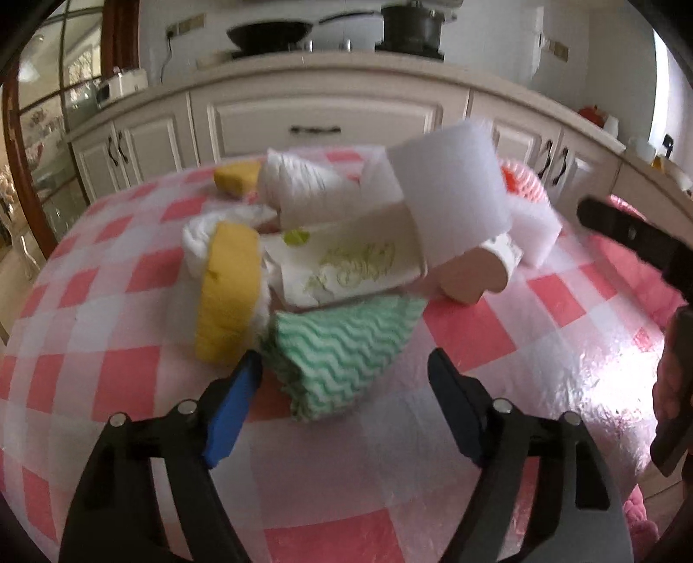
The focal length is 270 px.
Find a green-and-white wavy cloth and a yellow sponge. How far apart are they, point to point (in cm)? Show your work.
Green-and-white wavy cloth: at (325, 356), depth ≈ 9.4 cm
Yellow sponge: at (232, 280), depth ≈ 10.2 cm
Difference across the image ≈ 4.8 cm
Depth difference = 10.2 − 9.4 = 0.8 cm
Distance = √(difference across the image² + depth difference²) = √(4.8² + 0.8²) = 4.9 cm
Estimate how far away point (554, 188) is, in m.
0.583
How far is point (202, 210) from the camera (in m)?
0.266
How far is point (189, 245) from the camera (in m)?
0.148
